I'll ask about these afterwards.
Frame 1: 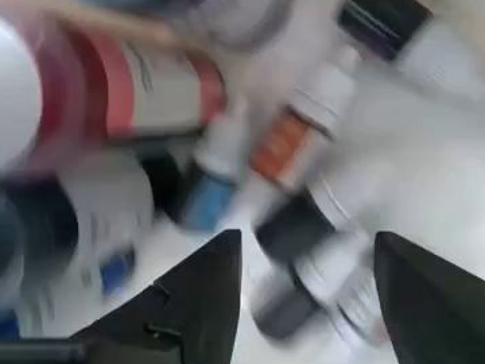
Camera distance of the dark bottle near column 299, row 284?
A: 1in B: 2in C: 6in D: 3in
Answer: C
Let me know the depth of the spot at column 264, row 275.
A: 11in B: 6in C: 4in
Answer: B
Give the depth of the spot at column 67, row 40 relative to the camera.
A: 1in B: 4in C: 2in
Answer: B
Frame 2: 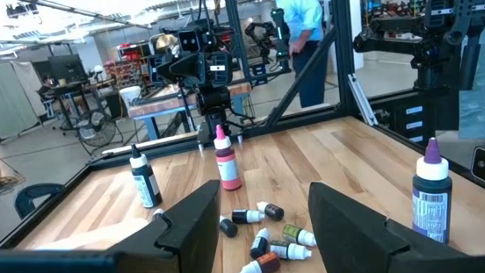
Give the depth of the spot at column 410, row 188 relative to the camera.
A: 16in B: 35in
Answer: A
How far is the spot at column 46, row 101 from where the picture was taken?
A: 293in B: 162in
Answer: B
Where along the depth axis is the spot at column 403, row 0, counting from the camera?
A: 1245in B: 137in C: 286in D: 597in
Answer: B
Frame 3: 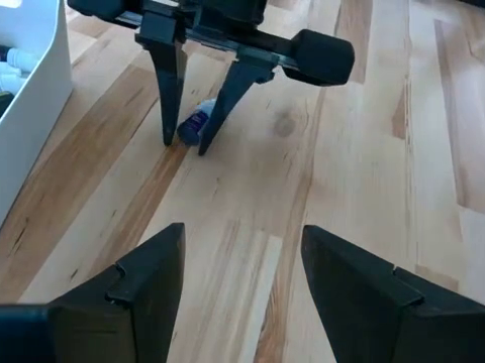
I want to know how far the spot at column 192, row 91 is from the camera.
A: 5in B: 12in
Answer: B
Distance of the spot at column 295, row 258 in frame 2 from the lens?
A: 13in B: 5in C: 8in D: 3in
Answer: A
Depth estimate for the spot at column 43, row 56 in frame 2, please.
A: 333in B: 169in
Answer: B
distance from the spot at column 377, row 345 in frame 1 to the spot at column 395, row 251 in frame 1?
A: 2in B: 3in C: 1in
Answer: B
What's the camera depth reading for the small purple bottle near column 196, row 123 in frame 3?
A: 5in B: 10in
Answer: B
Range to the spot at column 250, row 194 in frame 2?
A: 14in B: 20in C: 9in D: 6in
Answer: B
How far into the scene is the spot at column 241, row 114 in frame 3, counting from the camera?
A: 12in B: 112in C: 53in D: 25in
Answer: A
